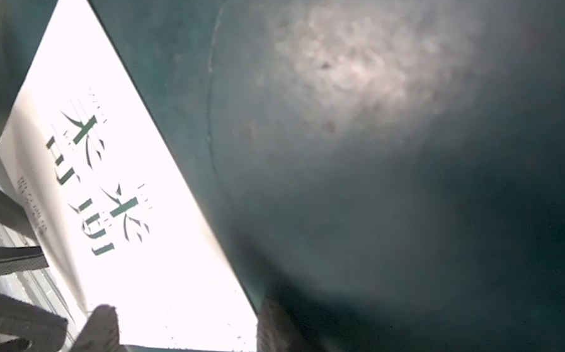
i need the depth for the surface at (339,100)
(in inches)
It's 2.8 in away.
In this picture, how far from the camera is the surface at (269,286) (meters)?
It's about 0.104 m away.
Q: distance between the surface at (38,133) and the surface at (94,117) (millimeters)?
Looks like 53 mm.
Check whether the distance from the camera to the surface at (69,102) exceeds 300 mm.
No
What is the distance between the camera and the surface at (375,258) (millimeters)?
Roughly 83 mm from the viewpoint.
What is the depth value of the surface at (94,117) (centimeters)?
Somewhere near 12.1 cm.
